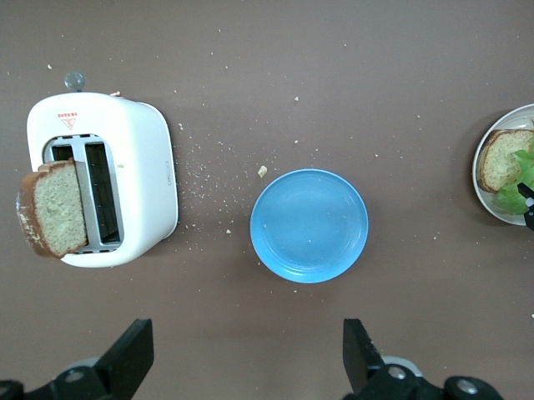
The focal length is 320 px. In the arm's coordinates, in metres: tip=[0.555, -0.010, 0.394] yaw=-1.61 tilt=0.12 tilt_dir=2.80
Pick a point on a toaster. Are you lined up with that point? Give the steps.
Toaster: at (115, 137)
Spot straight below the gripper: (272, 194)
Offset right in the picture ≈ -0.182 m
Offset up in the picture ≈ 0.097 m
Picture right, in the arm's axes = (cos(yaw), sin(yaw)) = (cos(-1.61), sin(-1.61)) = (-0.039, -0.999)
Picture up, in the arm's axes = (-sin(yaw), cos(yaw)) = (0.999, -0.039)
Move = offset right × picture right + offset up × picture up = -0.182 × (-0.039, -0.999) + 0.097 × (0.999, -0.039) = (0.104, 0.178) m
New position = tip + move = (0.555, -0.010) + (0.104, 0.178) = (0.659, 0.168) m
Distance to move = √(0.104² + 0.178²) = 0.206 m
Lined up (within 0.02 m)? 0.206 ≥ 0.02, so no
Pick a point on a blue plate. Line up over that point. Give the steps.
Blue plate: at (309, 220)
Spot straight below the gripper: (272, 194)
Offset right in the picture ≈ 0.062 m
Offset up in the picture ≈ -0.049 m
Picture right, in the arm's axes = (cos(yaw), sin(yaw)) = (cos(-1.61), sin(-1.61)) = (-0.039, -0.999)
Picture up, in the arm's axes = (-sin(yaw), cos(yaw)) = (0.999, -0.039)
Move = offset right × picture right + offset up × picture up = 0.062 × (-0.039, -0.999) + (-0.049) × (0.999, -0.039) = (-0.051, -0.060) m
New position = tip + move = (0.555, -0.010) + (-0.051, -0.060) = (0.504, -0.070) m
Distance to move = √((-0.051)² + (-0.060)²) = 0.079 m
Lined up already (within 0.02 m)? 0.079 ≥ 0.02, so no
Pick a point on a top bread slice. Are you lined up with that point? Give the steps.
Top bread slice: at (48, 199)
Spot straight below the gripper: (272, 194)
Offset right in the picture ≈ -0.238 m
Offset up in the picture ≈ 0.033 m
Picture right, in the arm's axes = (cos(yaw), sin(yaw)) = (cos(-1.61), sin(-1.61)) = (-0.039, -0.999)
Picture up, in the arm's axes = (-sin(yaw), cos(yaw)) = (0.999, -0.039)
Move = offset right × picture right + offset up × picture up = -0.238 × (-0.039, -0.999) + 0.033 × (0.999, -0.039) = (0.042, 0.236) m
New position = tip + move = (0.555, -0.010) + (0.042, 0.236) = (0.597, 0.226) m
Distance to move = √(0.042² + 0.236²) = 0.240 m
Lined up (within 0.02 m)? 0.240 ≥ 0.02, so no
